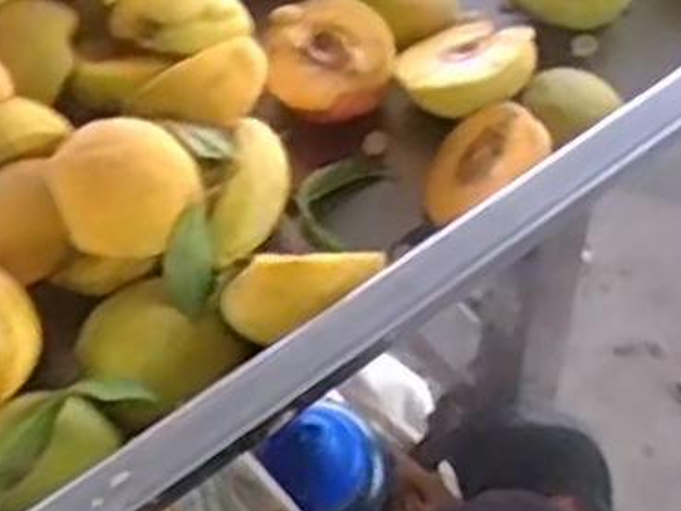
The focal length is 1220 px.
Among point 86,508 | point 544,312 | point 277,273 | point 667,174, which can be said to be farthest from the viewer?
point 667,174

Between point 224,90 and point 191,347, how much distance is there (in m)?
0.115

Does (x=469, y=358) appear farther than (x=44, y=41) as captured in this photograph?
Yes

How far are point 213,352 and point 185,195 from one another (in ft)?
0.200

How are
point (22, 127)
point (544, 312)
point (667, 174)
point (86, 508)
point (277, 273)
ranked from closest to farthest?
point (86, 508) → point (277, 273) → point (22, 127) → point (544, 312) → point (667, 174)

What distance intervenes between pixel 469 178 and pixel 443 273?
70 millimetres

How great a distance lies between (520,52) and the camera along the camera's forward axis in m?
0.530

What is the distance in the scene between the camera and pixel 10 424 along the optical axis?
1.435 ft

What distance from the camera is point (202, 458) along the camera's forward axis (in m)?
0.420

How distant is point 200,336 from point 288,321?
3.5cm

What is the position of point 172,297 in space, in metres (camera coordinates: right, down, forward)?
(-0.063, 0.016, 0.468)

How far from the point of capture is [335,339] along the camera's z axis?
437 mm

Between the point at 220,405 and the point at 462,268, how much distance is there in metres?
0.102

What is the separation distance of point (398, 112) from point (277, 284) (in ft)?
0.487

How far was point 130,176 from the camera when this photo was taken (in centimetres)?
46.4

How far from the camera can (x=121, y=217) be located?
0.464 m

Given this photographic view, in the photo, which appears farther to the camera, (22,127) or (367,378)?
(367,378)

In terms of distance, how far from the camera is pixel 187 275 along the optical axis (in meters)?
0.467

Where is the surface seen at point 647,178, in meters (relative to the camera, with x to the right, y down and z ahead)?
(0.267, -0.067, 1.042)

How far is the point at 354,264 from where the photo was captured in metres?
0.456

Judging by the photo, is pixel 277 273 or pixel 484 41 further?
pixel 484 41

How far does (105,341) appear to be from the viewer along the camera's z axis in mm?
464

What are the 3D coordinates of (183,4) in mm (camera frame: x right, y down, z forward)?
(-69, -111, 543)
